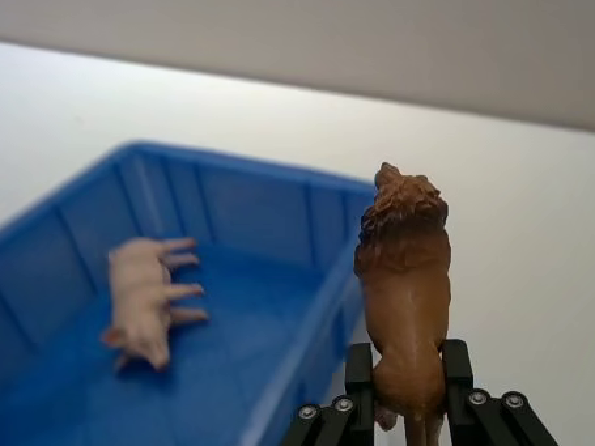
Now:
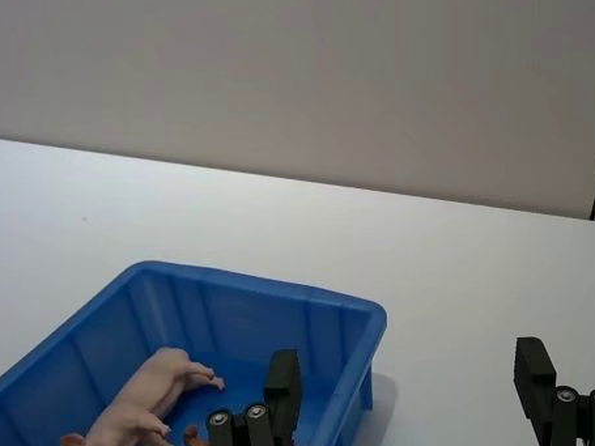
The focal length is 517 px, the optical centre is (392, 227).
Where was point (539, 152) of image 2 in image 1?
[557, 58]
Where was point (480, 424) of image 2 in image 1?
[485, 319]
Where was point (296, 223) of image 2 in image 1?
[298, 127]
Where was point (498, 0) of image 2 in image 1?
out of view
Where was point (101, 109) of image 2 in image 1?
[93, 6]
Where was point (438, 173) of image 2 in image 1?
[449, 81]
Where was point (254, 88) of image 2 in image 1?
out of view
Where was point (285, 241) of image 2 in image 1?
[287, 144]
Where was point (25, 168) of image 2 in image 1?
[15, 67]
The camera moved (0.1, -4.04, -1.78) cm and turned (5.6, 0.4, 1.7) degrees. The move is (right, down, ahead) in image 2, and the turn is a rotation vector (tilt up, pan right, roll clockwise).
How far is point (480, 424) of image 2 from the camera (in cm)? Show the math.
Same point in image 1: (485, 319)
Lens distortion: small
Without the rotation = (485, 319) rotated by (-5.6, -0.4, -1.7) degrees = (487, 369)
Parallax in y = 369 − 424 = -55 px
Pixels from centre = 369 − 227 = 142 px
Depth = (focal length × move down − pixels from centre × move ahead) ÷ parallax = (517 × (-4.04) − 142 × (-1.78)) ÷ (-55) = (-2088.68 − (-252.76)) ÷ (-55) = -1835.92 ÷ (-55) = 33.4 cm
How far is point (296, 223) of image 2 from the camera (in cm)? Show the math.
Same point in image 1: (298, 127)
Lens distortion: small
Without the rotation = (298, 127) rotated by (-5.6, -0.4, -1.7) degrees = (293, 181)
Parallax in y = 181 − 223 = -42 px
Pixels from centre = 181 − 227 = -46 px
Depth = (focal length × move down − pixels from centre × move ahead) ÷ parallax = (517 × (-4.04) − (-46) × (-1.78)) ÷ (-42) = (-2088.68 − 81.88) ÷ (-42) = -2170.56 ÷ (-42) = 51.7 cm
